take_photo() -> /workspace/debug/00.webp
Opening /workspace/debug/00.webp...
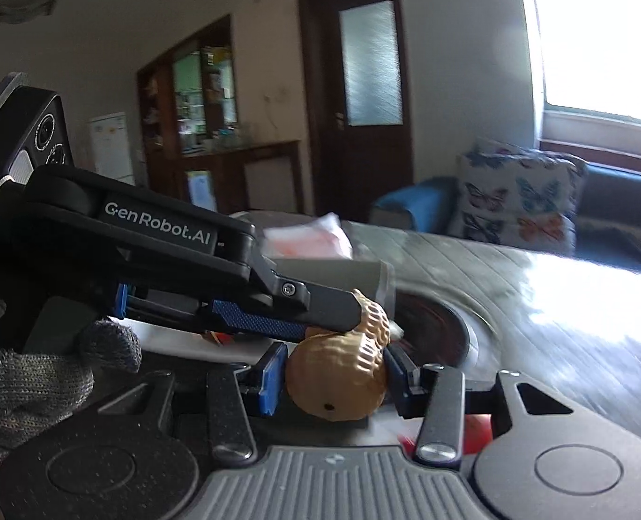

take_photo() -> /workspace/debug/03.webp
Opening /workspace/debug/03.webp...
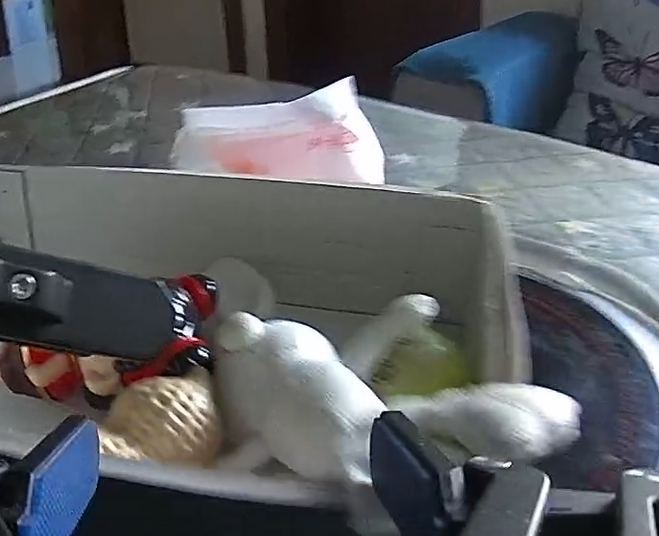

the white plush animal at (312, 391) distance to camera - 0.22 metres
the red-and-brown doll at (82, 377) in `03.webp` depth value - 0.28 metres
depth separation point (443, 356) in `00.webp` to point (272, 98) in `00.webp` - 2.35 metres
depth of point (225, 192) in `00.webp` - 3.11 metres
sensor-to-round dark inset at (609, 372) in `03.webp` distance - 0.33 metres
